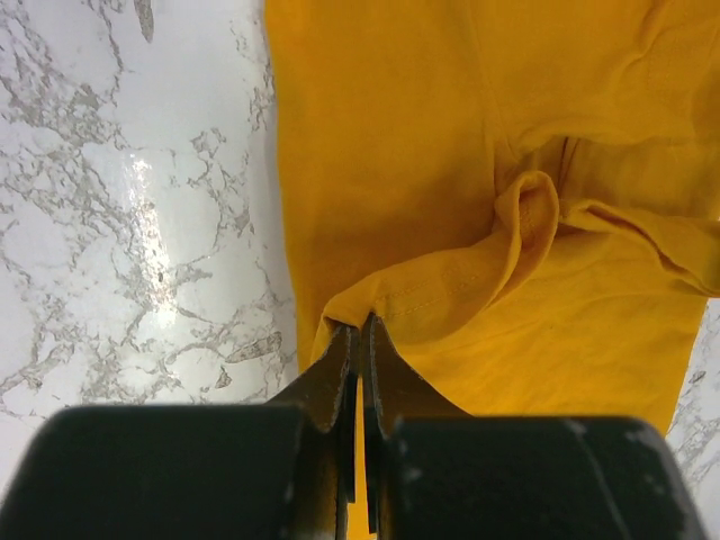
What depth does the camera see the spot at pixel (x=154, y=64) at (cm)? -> 15.0 centimetres
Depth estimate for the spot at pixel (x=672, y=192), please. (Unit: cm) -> 20.9 centimetres
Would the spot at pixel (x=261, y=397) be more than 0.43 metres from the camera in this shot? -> No
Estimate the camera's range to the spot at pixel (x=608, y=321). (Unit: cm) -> 22.4 centimetres
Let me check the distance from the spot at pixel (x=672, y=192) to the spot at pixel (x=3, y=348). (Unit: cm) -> 29.8 centimetres
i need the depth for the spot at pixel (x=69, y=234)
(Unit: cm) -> 16.2 centimetres
